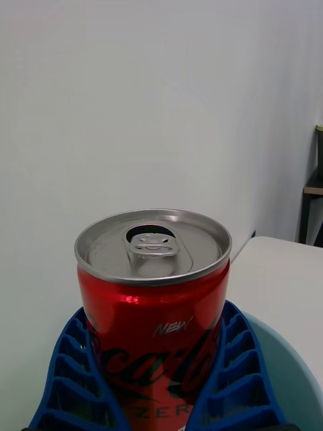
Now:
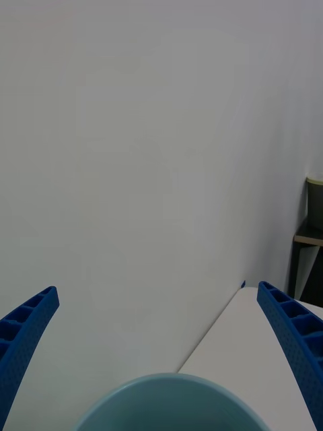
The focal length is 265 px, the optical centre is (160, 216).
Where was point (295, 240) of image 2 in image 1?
[304, 192]
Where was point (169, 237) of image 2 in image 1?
[175, 179]
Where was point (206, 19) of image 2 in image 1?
out of view
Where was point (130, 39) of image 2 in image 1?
out of view
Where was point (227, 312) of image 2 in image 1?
[238, 261]
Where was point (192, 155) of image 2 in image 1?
[193, 91]
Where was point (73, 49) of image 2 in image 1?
out of view
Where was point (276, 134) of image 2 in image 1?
[283, 73]
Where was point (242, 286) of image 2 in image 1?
[252, 236]
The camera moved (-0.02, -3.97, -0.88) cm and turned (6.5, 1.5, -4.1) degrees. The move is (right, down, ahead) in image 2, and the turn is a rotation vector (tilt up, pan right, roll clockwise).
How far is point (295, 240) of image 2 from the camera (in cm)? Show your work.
Match in image 1: (304, 192)
Lens distortion: small
Corrected for the turn = (304, 192) rotated by (-6.5, -1.5, 4.1) degrees = (295, 232)
Disparity in y = 232 - 240 = -8 px, too small to triangulate
Depth ~ 125.3 cm
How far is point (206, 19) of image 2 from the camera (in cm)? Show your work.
Match in image 1: out of view, so can't triangulate
Depth ~ 38.6 cm
